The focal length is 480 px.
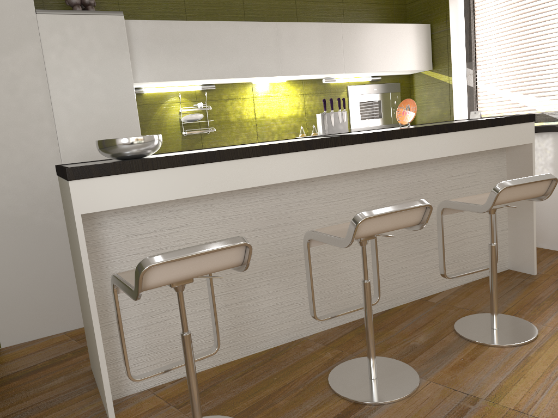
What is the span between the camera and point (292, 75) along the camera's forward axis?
4.05 m

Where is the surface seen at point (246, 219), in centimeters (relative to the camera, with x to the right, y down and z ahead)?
(-17, 6, 256)

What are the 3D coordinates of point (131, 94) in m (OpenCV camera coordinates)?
(-1.02, -0.79, 3.32)

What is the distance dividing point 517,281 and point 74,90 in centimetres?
326

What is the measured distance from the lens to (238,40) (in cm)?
379

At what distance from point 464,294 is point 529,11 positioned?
2506 millimetres

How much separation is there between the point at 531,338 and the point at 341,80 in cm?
295

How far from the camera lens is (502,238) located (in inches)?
140

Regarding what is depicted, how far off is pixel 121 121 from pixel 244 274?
149 cm

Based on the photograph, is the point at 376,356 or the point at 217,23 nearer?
the point at 376,356

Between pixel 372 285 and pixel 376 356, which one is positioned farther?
pixel 372 285

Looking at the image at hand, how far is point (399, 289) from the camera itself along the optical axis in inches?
123

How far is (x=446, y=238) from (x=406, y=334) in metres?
0.87

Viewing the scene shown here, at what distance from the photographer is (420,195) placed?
3126mm

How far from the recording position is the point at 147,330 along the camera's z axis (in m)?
2.37

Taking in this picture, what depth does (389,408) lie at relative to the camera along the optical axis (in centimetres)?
203

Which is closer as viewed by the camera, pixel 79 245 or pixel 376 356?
pixel 79 245

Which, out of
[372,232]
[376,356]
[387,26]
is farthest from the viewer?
[387,26]

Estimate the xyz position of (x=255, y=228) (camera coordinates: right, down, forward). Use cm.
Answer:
(-12, 11, 259)

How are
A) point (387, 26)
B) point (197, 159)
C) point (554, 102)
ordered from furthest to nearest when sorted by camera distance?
point (387, 26) > point (554, 102) > point (197, 159)

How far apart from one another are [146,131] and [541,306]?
3.04 m

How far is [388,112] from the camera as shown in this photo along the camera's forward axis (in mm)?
4959

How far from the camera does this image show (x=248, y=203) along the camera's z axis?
2.56m
